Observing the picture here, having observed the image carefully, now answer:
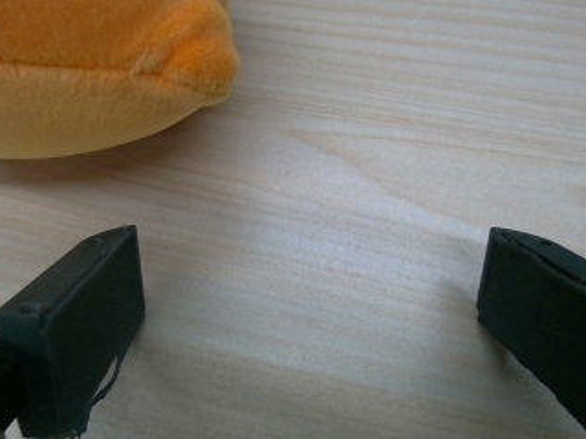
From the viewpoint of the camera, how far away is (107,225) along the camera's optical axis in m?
0.11

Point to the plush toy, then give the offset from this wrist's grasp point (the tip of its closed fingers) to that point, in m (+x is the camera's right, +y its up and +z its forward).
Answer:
[54,75], offset (-0.048, 0.033, -0.041)

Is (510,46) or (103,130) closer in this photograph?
(103,130)

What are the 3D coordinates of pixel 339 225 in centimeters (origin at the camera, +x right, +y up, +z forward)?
(1.3, -0.2, 11.3)

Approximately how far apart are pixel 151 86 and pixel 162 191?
4.4cm

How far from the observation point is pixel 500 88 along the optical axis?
0.14 m

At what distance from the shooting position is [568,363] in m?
0.07

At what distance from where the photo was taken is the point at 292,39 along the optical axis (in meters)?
0.15

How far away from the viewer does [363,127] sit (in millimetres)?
130

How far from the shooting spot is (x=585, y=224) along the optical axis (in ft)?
0.38

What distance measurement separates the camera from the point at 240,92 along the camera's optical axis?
0.14 m

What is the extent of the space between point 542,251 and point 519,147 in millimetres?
65

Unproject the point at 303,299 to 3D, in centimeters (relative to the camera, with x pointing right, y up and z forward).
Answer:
(0.2, -2.0, 10.3)

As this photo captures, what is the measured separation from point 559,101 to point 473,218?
60 mm

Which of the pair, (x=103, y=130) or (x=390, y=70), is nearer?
(x=103, y=130)

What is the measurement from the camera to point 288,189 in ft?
0.39

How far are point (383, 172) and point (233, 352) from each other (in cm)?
6.8

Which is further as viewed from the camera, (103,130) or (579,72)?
(579,72)
